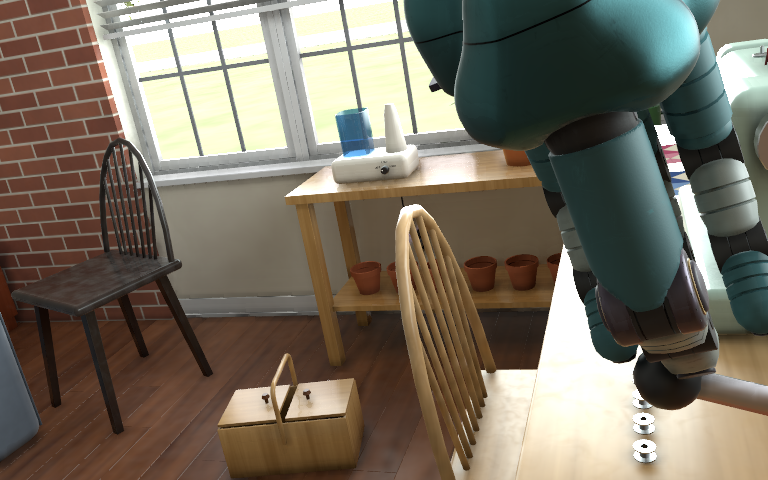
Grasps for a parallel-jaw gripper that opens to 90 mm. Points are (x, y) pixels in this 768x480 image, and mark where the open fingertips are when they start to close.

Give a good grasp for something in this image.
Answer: [[621, 453], [668, 455]]

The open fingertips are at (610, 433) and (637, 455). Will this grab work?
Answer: No

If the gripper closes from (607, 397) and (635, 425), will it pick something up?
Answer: No

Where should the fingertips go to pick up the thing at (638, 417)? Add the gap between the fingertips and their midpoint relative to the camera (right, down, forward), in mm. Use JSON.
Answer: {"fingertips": [[621, 426], [665, 427]], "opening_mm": 42, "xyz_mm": [261, 188, 735]}

